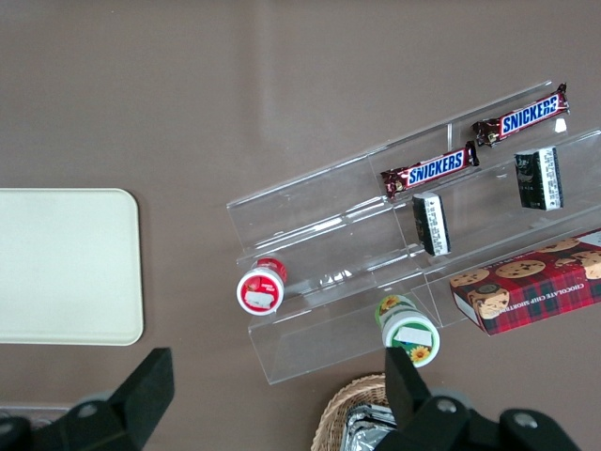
Input: Checking: how far is pixel 383,277 from pixel 430,108, in cm? No need to be exact.
Output: 26 cm.
Input: Estimate depth: pixel 353,120. Give it in cm. No need to be exact.
Output: 56 cm.
Input: Measured from the camera, is pixel 491,273 farther than pixel 84,257?
Output: No.
Input: what is distance of pixel 430,108 to the camera
Give it in cm. No need to be exact.
Output: 55 cm.
